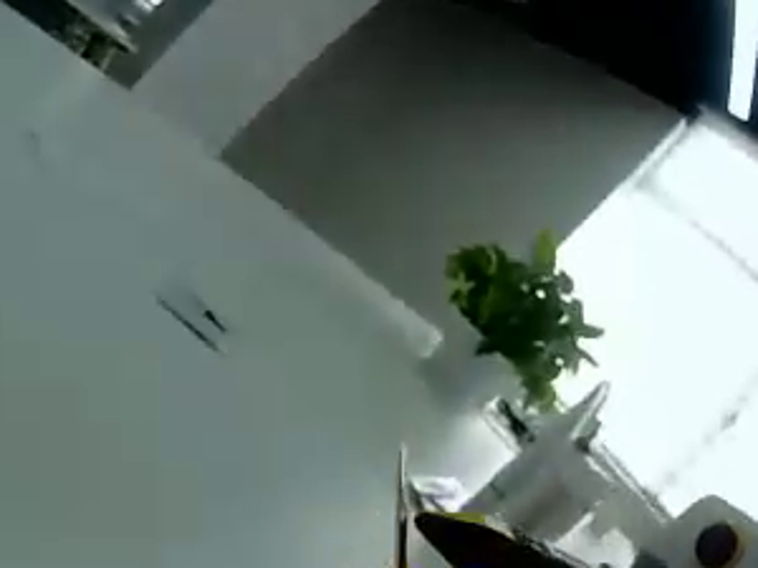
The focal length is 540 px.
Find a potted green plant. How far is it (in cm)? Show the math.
Position in the image: (524, 314)
Edge pixels: (489, 244), (559, 381)
Apparent span = √((559 - 489)² + (381 - 244)²) = 154 px
True span ≈ 31.4 cm
Depth = focal length × true span / apparent span = 540 × 31.4 / 154 = 110.1 cm
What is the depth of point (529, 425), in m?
1.471
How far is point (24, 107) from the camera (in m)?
0.378
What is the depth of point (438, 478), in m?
0.517
